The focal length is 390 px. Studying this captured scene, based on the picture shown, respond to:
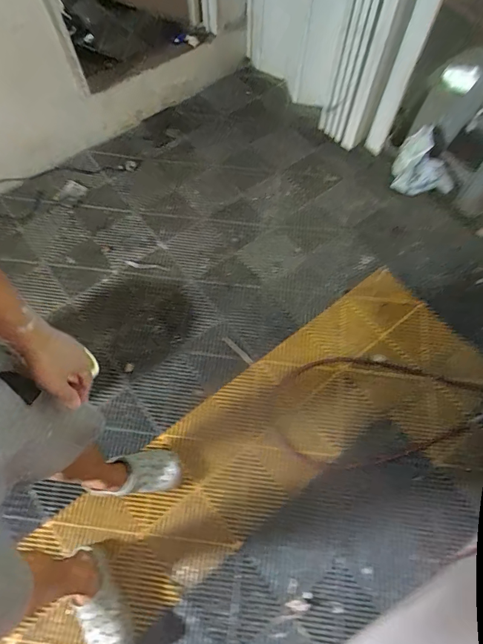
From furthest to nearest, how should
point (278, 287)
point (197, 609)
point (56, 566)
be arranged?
point (278, 287) → point (197, 609) → point (56, 566)

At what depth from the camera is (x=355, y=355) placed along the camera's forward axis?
134.0 cm

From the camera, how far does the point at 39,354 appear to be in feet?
1.690

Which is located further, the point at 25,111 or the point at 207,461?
the point at 25,111

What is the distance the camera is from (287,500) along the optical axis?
1169 mm

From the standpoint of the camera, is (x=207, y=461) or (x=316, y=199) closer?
(x=207, y=461)

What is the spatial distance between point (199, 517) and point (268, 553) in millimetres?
221

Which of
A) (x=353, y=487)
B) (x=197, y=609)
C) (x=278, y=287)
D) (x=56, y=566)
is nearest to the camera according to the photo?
(x=56, y=566)

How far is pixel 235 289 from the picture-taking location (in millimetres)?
1438

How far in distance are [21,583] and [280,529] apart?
705mm

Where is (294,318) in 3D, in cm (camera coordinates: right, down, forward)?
(18.8, -1.4, 139.2)

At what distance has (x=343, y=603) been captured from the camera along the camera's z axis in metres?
1.052

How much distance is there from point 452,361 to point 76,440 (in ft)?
3.813

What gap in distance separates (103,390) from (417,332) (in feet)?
3.565

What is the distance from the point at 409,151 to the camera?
1.470 meters

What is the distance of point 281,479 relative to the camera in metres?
1.191

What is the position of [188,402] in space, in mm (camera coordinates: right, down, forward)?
(-174, 264, 1290)

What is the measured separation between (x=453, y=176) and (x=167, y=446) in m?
1.384

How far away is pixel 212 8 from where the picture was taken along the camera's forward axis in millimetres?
1517

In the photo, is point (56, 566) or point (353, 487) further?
point (353, 487)

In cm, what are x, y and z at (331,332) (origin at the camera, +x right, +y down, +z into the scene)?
(31.9, 3.7, 138.1)

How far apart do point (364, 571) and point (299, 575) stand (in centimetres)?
17.7

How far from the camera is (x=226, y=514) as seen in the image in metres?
1.160
